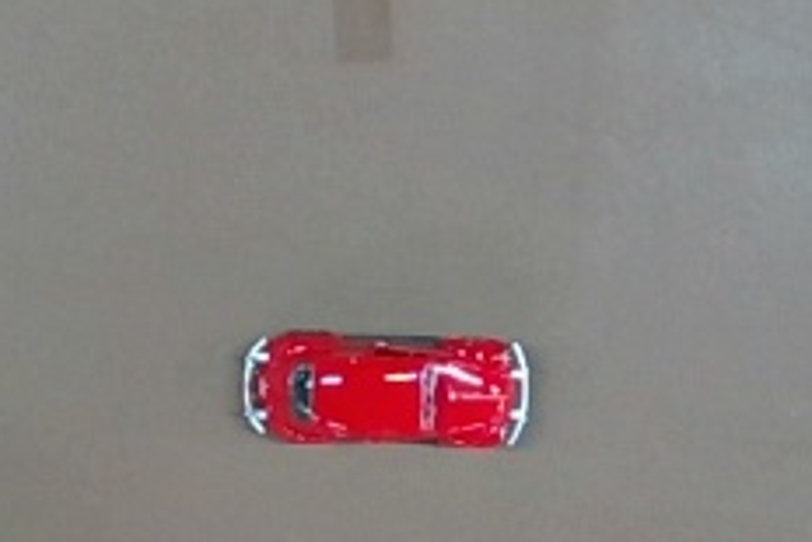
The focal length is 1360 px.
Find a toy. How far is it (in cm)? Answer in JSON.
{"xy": [383, 389], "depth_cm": 54.6}
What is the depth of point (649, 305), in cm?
57.8
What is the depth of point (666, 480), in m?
0.586
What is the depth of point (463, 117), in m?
0.567
